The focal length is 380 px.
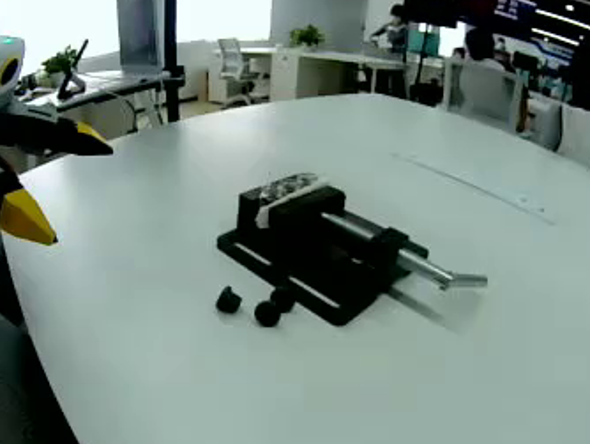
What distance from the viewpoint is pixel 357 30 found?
5862mm

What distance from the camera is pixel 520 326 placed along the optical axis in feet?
0.857

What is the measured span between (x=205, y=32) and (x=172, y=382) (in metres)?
5.352

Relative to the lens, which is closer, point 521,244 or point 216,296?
point 216,296

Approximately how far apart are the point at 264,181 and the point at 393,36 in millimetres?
4410

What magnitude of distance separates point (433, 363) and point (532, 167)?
0.674 metres

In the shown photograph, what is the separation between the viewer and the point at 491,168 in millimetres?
631

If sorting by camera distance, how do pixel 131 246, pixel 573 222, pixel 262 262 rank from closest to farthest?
pixel 262 262, pixel 131 246, pixel 573 222

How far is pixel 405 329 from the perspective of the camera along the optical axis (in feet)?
0.840

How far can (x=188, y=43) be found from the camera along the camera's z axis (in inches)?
180.61

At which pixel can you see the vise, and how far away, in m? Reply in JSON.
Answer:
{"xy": [313, 244], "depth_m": 0.306}

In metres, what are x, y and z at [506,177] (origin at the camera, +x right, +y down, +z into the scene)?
(0.372, -0.095, 0.595)

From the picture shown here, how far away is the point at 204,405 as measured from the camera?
0.194 meters

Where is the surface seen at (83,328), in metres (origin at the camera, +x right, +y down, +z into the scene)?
(-0.162, 0.072, 0.245)

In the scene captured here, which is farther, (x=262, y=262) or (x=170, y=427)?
(x=262, y=262)

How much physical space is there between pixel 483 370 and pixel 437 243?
6.70 inches

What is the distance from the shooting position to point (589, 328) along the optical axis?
0.847ft

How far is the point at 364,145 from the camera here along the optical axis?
0.660 m
